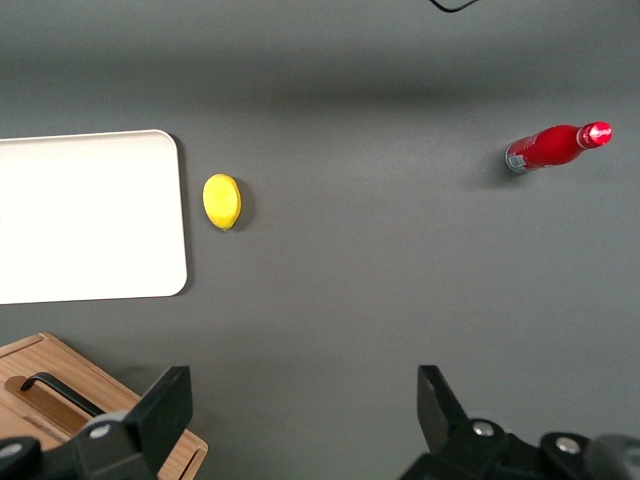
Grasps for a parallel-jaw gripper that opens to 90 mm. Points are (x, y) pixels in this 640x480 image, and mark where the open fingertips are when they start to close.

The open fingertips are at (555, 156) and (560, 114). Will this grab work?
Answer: No

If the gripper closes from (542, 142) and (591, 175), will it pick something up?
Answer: No

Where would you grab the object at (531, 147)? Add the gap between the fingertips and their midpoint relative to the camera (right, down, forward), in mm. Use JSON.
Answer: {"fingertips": [[575, 109], [580, 170]], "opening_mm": 76, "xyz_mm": [318, -126, 478]}

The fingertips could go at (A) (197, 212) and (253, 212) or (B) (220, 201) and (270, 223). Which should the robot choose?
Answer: A

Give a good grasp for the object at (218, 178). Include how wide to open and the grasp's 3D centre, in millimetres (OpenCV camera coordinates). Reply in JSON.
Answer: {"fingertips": [[199, 191], [249, 213]], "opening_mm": 88, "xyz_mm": [-162, -61, 622]}

